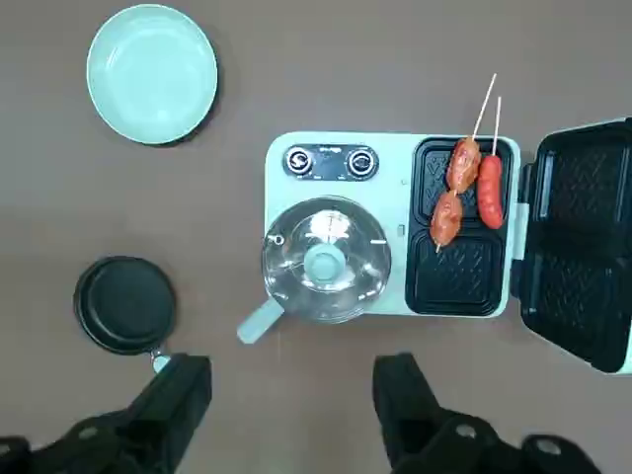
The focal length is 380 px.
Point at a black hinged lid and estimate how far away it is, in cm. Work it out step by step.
Location: (578, 247)
Edges: (575, 128), (575, 355)
Apparent span = 355 − 128 = 227 px
True span ≈ 25.8 cm
Depth = focal length × true span ÷ apparent span = 380 × 25.8 ÷ 227 = 43.2 cm
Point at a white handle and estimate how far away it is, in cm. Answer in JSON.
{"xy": [261, 321], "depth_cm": 50.1}
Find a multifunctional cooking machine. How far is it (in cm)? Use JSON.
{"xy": [395, 149], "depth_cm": 52.6}
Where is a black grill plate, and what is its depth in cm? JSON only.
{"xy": [459, 276], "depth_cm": 54.7}
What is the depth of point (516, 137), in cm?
56.6
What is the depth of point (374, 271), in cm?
46.3
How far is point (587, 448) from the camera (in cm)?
61.7
